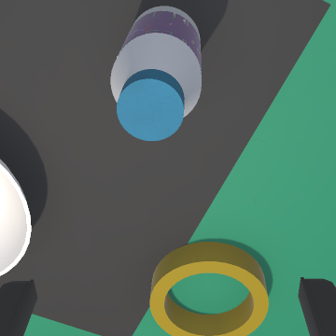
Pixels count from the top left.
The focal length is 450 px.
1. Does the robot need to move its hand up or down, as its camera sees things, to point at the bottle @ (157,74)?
Up.
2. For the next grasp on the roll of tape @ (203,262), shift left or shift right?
Right.
